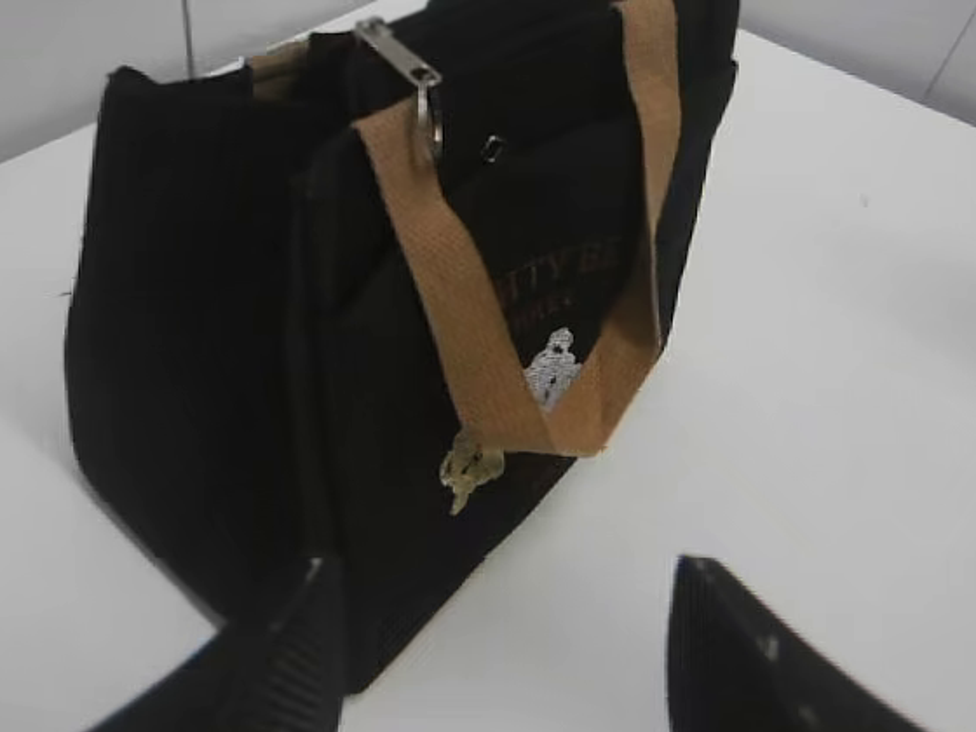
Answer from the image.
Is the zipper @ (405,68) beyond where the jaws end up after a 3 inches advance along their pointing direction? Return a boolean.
True

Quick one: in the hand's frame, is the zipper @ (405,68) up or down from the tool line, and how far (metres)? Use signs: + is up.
0.073

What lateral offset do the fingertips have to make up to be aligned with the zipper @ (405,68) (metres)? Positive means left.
0.023

